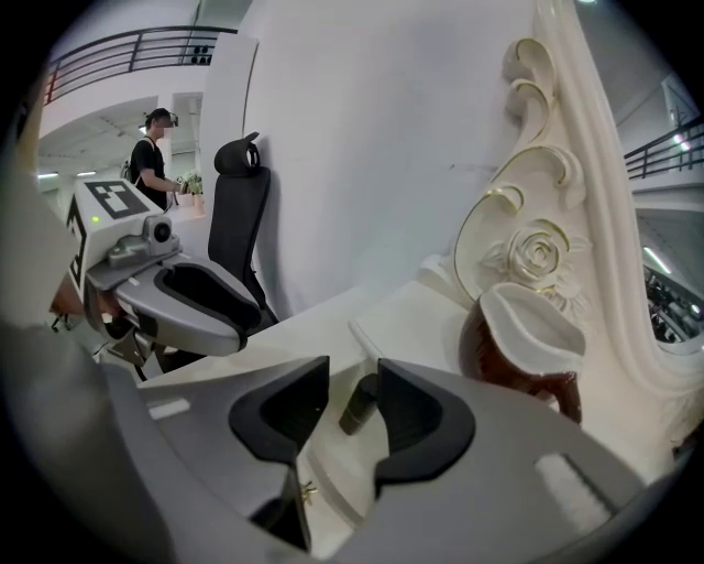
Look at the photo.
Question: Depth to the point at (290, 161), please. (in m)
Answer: 0.424 m

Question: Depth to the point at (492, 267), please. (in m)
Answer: 0.149 m

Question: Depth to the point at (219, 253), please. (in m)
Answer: 0.682 m

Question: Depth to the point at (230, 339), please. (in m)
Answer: 0.095 m

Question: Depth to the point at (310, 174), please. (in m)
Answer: 0.378 m

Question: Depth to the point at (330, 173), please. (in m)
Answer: 0.333 m

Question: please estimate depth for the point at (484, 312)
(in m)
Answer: 0.094 m

